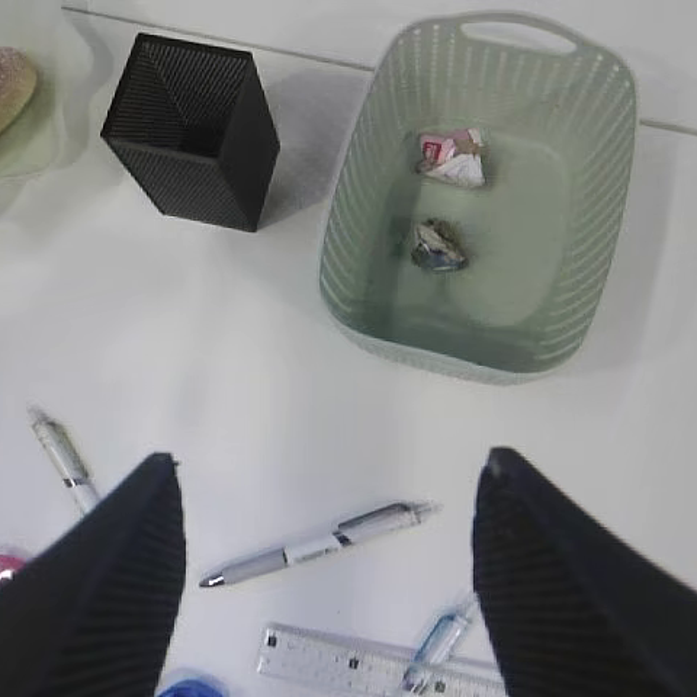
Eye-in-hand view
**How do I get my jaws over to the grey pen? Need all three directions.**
left: 0.1 cm, down: 22.8 cm and forward: 23.6 cm

